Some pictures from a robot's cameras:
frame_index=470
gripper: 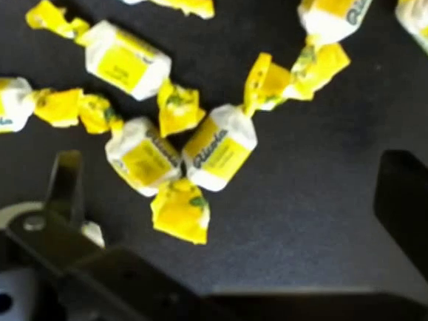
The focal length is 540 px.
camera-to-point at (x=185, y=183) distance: 6.6 inches
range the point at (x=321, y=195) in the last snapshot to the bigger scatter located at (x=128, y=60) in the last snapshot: 3.2 inches
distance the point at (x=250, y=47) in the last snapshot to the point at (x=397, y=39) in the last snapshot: 1.6 inches
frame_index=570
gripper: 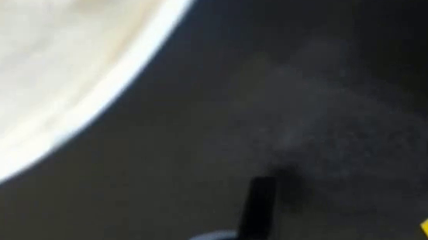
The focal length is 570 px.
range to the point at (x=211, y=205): 6.9 inches
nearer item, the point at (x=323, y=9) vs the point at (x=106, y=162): The point at (x=323, y=9)
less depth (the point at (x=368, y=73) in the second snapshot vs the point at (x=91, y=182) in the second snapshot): The point at (x=368, y=73) in the second snapshot
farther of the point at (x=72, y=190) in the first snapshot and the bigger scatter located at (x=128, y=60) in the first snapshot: The bigger scatter located at (x=128, y=60) in the first snapshot
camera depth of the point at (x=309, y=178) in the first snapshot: 7.3 inches
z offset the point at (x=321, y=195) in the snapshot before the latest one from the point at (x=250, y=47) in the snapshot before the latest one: 1.0 inches
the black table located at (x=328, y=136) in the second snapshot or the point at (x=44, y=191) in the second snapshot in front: The black table located at (x=328, y=136) in the second snapshot
